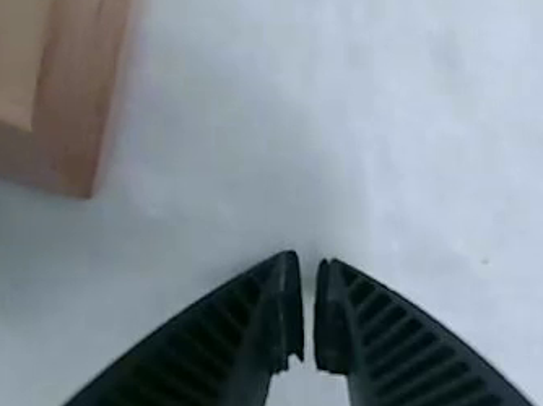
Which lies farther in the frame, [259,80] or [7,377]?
[7,377]

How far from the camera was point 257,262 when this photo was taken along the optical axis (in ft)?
0.421

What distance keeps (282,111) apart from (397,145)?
0.019 m

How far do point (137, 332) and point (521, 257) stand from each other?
7.0 cm

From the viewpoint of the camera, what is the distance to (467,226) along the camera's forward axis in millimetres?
122

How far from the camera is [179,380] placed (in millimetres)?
98

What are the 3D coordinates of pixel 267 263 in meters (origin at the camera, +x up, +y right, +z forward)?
(-0.010, -0.001, 0.123)

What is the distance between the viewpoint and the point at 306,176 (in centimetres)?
12.0

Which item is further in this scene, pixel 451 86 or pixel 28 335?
pixel 28 335

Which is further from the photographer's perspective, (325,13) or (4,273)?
(4,273)

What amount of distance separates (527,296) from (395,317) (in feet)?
0.105

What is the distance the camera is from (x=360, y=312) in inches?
4.27

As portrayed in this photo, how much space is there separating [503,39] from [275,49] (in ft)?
0.114

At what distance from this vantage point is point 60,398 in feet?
0.477

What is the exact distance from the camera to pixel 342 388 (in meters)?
0.138

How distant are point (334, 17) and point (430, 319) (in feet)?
0.155

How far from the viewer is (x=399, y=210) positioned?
12.1 centimetres

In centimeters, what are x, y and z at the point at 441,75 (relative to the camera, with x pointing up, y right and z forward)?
(2.0, 2.6, 11.1)

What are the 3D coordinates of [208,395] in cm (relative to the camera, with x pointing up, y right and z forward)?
(-2.4, -0.8, 9.5)

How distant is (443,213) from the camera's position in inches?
4.76
